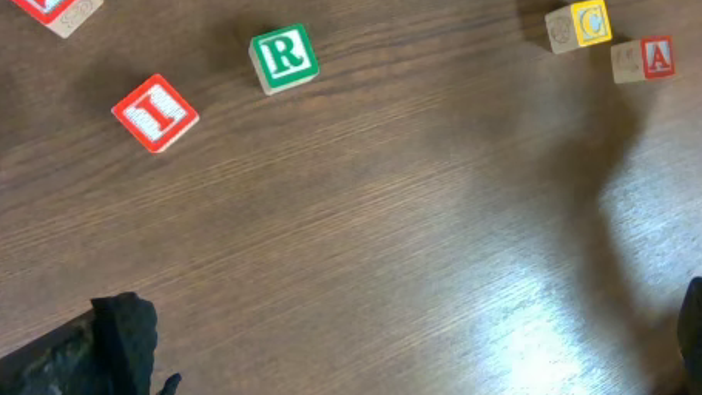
If the gripper were to line up with the red-lettered cube at [156, 114], would it shift left or right?
Answer: Left.
Determine the axial distance between the fingertips and the red-lettered cube at [156, 114]. A rough figure will do.
Answer: 0.17 m.
